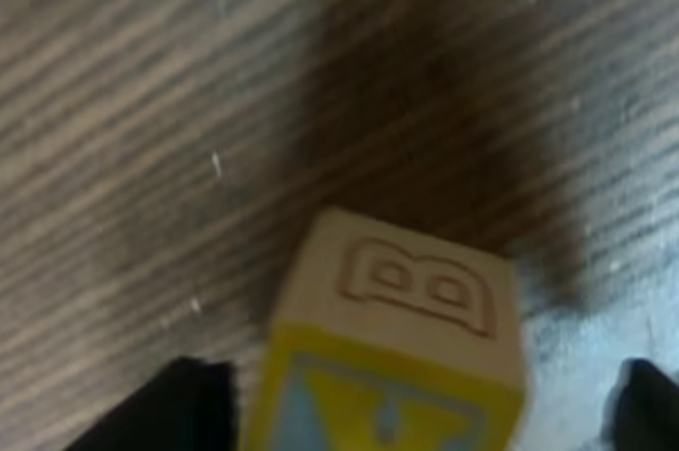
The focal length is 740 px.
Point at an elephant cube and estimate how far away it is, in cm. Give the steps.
Pixel: (390, 397)
Edges: (266, 362), (513, 429)
Size in the image = sqrt((513 - 266)^2 + (429 - 362)^2) = 256 px
Actual size ≈ 2.9 cm
Distance = focal length * actual size / size in the image = 740 * 2.9 / 256 = 8.4 cm
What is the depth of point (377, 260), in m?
0.099
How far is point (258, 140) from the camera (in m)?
0.106
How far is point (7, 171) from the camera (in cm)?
11.1
